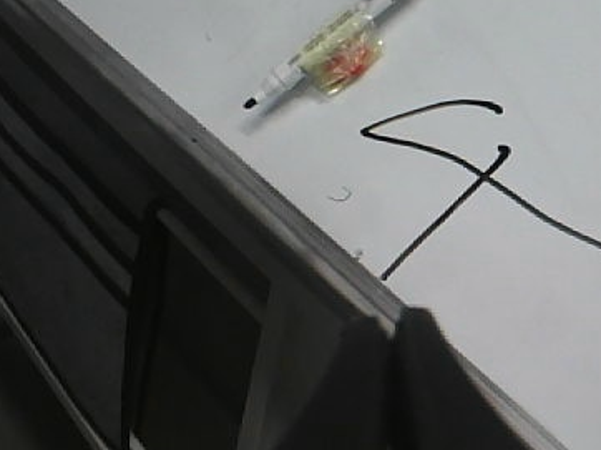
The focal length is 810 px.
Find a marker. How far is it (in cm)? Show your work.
Pixel: (344, 47)
Edge pixels: (325, 24), (365, 71)
Span in pixels = √((365 - 325)² + (71 - 24)²) = 62 px
Actual span ≈ 3.5 cm
Depth = focal length × actual span / span in pixels = 810 × 3.5 / 62 = 45.7 cm
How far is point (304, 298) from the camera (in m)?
0.45
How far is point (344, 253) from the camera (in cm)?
41.6
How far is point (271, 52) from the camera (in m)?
0.50
